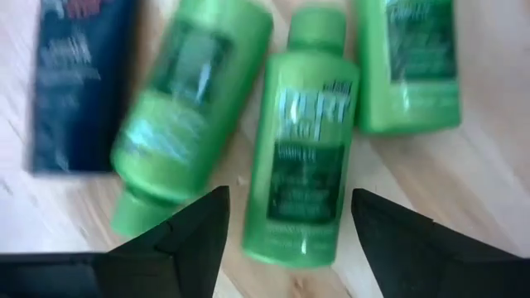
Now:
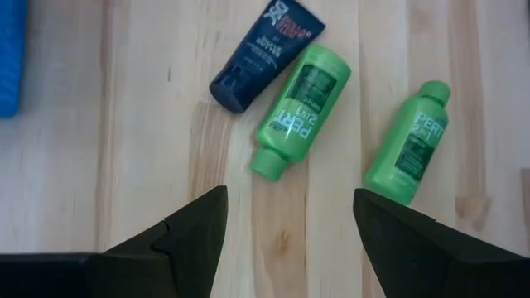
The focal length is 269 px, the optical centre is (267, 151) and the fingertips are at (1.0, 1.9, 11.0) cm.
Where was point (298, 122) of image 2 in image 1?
[168, 137]
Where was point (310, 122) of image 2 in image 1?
[191, 131]
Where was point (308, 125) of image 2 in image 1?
[189, 138]
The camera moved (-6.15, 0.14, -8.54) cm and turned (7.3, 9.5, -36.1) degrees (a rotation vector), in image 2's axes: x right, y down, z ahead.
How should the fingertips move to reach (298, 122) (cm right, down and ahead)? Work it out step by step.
Same point in image 1: (168, 137)
Lens distortion: small
With the camera's turn undone = (168, 137) rotated by (-7.3, -9.5, 36.1) degrees = (137, 96)
Shift in x = 137 − 298 = -161 px
Pixels from centre = 137 − 267 = -130 px
Depth = (focal length × move right − pixels from centre × move ahead) / shift = (269 × (-6.15) − (-130) × (-8.54)) / (-161) = (-1654.35 − 1110.2) / (-161) = -2764.55 / (-161) = 17.2 cm
Right of the camera = (x − centre x) × depth / focal length = (298 − 267) × 17.2 / 269 = 2.0 cm
Down from the camera = (y − centre y) × depth / focal length = (122 − 151) × 17.2 / 269 = -1.9 cm
From the fingertips = (right, down, depth) − fingertips = (2.0, -1.9, 17.2) − (1.0, 1.9, 11.0) = (1.0, -3.8, 6.2) cm
Between the fingers? no
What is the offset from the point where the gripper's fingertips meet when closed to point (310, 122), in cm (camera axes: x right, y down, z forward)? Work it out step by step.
Same point in image 1: (191, 131)
Lens distortion: small
With the camera's turn undone = (191, 131) rotated by (-7.3, -9.5, 36.1) degrees = (162, 106)
Shift in x = 162 − 310 = -148 px
Pixels from centre = 162 − 267 = -105 px
Depth = (focal length × move right − pixels from centre × move ahead) / shift = (269 × (-6.15) − (-105) × (-8.54)) / (-148) = (-1654.35 − 896.7) / (-148) = -2551.05 / (-148) = 17.2 cm
Right of the camera = (x − centre x) × depth / focal length = (310 − 267) × 17.2 / 269 = 2.7 cm
Down from the camera = (y − centre y) × depth / focal length = (122 − 151) × 17.2 / 269 = -1.9 cm
From the fingertips = (right, down, depth) − fingertips = (2.7, -1.9, 17.2) − (1.0, 1.9, 11.0) = (1.7, -3.8, 6.2) cm
Between the fingers? no
